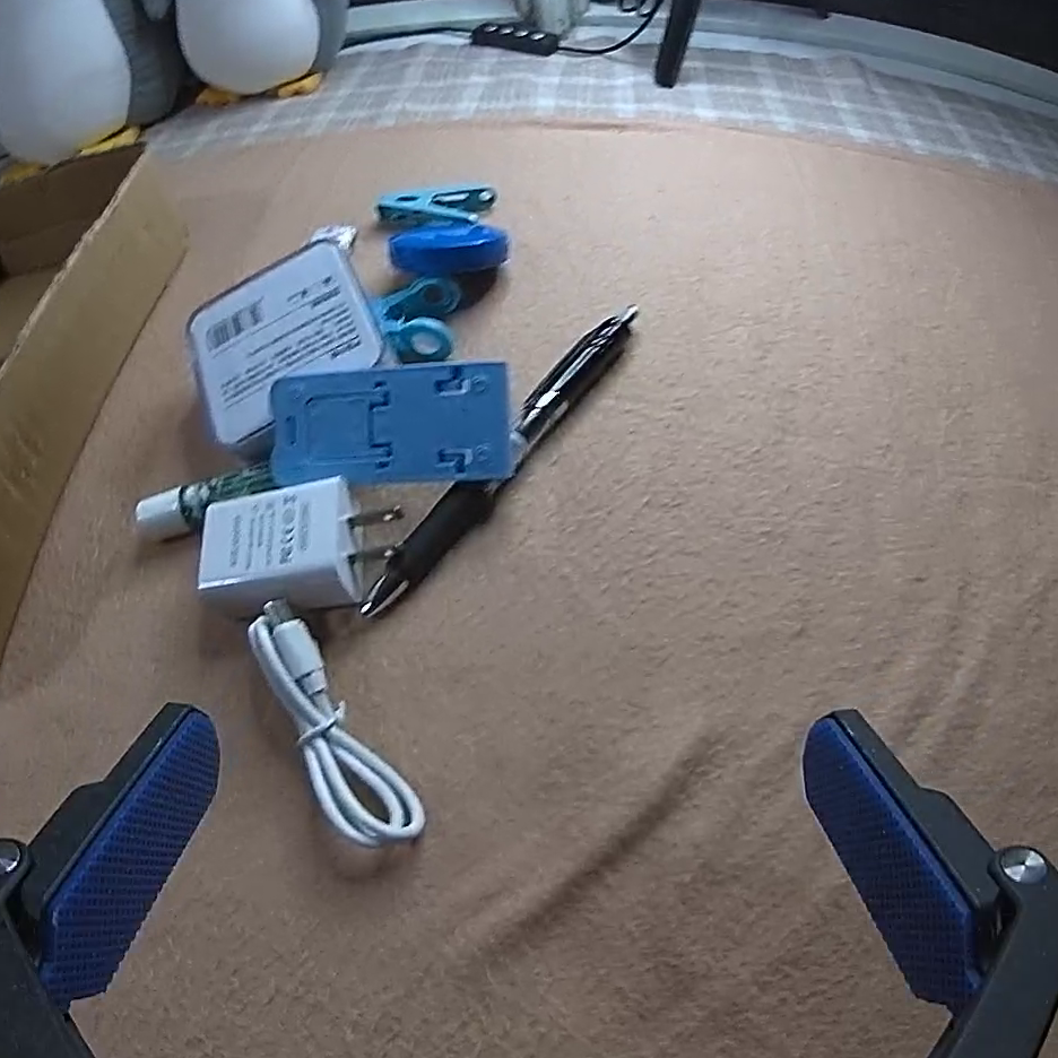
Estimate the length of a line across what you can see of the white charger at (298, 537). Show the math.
Physical size ≈ 3.8 cm
Edges: (295, 485), (304, 609)
Apparent size = √((304 - 295)² + (609 - 485)²) = 124 px
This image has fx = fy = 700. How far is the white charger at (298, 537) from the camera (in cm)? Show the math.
Depth = focal length × physical size / apparent size = 700 × 3.8 / 124 = 21.5 cm
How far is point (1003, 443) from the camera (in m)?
0.22
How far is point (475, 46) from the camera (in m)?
0.44
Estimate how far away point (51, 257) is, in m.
0.33
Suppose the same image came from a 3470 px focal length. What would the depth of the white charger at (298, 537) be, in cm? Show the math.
Depth = focal length × physical size / apparent size = 3470 × 3.8 / 124 = 106.3 cm
